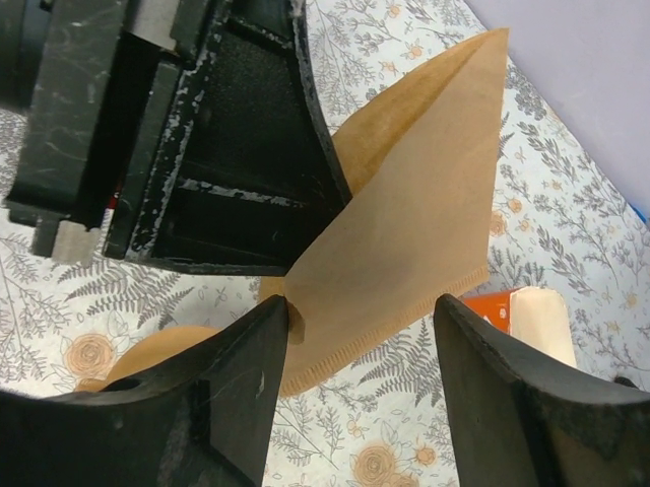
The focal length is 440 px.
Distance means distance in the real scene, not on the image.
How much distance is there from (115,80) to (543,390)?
9.7 cm

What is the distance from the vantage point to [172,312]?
1.412ft

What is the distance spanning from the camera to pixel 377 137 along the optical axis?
14.1 centimetres

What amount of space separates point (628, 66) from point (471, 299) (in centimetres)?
31.3

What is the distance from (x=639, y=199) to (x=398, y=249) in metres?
0.56

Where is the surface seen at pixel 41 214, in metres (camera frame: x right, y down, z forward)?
(-0.054, -0.006, 0.089)

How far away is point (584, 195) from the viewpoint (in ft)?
1.78

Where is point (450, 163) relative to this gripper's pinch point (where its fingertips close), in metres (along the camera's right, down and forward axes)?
(0.031, -0.047, 0.000)

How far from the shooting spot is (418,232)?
0.508ft

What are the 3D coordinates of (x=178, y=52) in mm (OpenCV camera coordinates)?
(-29, -38, 91)

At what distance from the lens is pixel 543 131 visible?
1.796 ft

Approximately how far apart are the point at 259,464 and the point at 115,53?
9.7cm

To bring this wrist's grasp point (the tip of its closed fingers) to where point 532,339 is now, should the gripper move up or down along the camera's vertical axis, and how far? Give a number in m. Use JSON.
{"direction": "down", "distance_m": 0.062}

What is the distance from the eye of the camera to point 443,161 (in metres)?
0.15

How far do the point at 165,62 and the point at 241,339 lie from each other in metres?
0.06

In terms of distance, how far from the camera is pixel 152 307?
0.43 m

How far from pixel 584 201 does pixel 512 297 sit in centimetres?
27.5

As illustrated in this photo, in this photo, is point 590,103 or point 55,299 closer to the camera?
point 55,299

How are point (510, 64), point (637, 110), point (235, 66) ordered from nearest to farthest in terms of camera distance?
point (235, 66) < point (637, 110) < point (510, 64)

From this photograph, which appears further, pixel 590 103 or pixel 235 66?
pixel 590 103

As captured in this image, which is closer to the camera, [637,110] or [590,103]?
[637,110]

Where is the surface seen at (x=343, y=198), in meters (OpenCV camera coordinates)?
(0.006, -0.014, 0.140)

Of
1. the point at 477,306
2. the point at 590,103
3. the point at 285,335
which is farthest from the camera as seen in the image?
the point at 590,103

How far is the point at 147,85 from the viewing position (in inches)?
3.76

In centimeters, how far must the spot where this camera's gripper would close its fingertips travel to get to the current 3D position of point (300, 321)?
2.2

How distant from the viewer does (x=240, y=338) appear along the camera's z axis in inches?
4.02

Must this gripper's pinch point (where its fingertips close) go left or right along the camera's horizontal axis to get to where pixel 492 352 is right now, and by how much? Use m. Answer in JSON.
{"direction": "right", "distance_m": 0.022}
